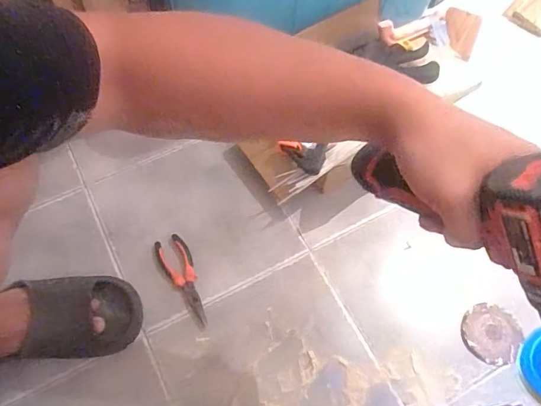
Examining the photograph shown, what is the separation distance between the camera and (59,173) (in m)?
0.818

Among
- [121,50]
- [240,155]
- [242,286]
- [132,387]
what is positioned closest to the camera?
[121,50]

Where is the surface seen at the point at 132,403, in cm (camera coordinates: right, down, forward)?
(-20.3, 29.5, 65.6)

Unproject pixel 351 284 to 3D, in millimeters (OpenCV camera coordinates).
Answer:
(137, 137, 748)

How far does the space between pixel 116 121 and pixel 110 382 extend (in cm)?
48.4

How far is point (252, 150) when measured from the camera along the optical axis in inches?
30.68

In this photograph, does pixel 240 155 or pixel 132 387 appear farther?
pixel 240 155

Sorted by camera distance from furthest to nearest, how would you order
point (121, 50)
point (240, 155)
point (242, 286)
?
point (240, 155) > point (242, 286) > point (121, 50)

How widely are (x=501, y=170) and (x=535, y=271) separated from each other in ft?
0.226

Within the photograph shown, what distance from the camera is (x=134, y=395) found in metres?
0.660

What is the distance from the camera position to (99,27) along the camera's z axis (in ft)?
1.039

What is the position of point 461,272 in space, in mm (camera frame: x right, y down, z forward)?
(325, 118, 756)

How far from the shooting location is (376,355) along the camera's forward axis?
69.3cm

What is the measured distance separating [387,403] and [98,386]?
429 mm

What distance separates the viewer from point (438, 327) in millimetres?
715

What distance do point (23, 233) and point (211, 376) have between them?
1.364 feet

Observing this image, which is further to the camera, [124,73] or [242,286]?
[242,286]

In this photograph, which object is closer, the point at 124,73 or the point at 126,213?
the point at 124,73

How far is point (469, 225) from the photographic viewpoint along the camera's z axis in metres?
0.312

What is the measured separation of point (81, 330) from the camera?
2.232ft

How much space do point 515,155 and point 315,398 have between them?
495mm

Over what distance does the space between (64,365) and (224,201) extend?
360mm

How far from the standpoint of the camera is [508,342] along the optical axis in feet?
2.294
